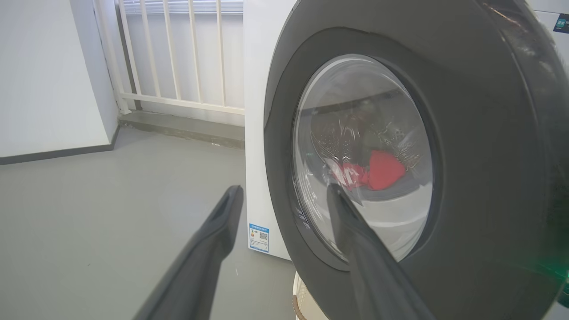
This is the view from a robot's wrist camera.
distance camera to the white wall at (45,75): 4 ft
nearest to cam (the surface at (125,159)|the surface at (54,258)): the surface at (54,258)
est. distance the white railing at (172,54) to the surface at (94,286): 5 ft
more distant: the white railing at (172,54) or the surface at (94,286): the white railing at (172,54)
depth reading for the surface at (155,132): 6 ft
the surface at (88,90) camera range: 4 ft
